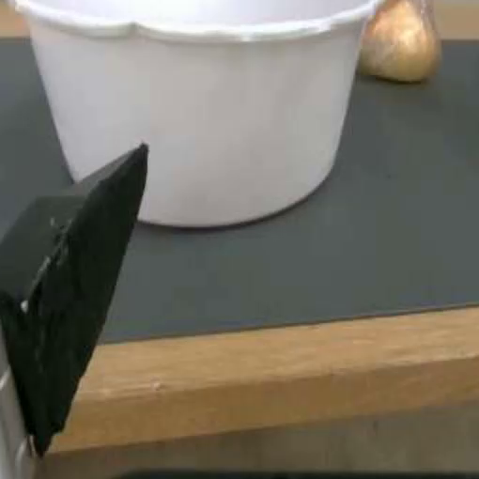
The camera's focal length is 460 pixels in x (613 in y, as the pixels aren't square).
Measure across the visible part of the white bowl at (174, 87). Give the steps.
Actual size: about 17.5 cm
Opposite edges: (44, 87), (351, 87)
Size in the image = 351 - 44 = 307 px
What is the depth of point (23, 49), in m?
0.485
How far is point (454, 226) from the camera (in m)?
0.281
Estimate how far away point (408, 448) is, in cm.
107.0
